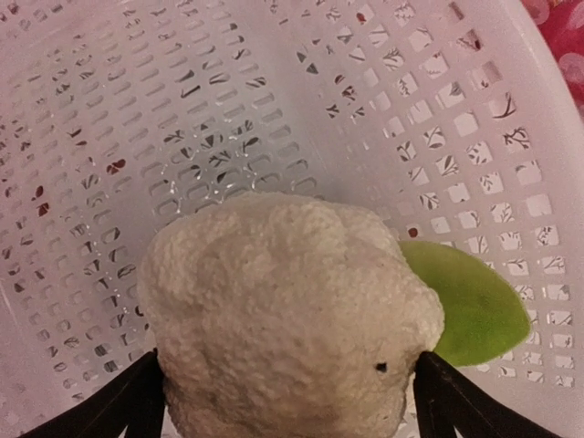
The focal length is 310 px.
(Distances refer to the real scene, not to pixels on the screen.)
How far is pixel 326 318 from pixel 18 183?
0.553ft

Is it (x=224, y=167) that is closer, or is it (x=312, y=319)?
(x=312, y=319)

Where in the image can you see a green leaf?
(474, 302)

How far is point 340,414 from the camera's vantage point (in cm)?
7.2

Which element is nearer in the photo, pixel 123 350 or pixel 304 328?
pixel 304 328

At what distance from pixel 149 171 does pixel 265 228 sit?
0.085m

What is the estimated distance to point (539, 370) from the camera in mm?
85

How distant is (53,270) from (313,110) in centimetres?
15.9

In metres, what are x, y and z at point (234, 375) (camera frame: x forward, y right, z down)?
(0.075, -0.014, 0.043)

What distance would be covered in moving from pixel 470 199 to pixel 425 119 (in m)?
0.032

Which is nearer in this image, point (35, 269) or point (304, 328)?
point (304, 328)

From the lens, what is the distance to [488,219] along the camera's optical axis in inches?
3.62

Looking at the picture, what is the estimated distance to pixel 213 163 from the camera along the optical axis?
0.145 meters

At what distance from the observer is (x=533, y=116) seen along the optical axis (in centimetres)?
6.4

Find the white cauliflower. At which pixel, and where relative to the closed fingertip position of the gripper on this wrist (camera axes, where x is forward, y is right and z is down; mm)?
(284,302), offset (-18, -2, -30)

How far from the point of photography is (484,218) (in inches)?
3.66

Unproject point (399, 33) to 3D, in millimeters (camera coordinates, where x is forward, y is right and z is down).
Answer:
(90, 38, -62)

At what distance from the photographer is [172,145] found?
141 mm

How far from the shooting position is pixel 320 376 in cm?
7.1
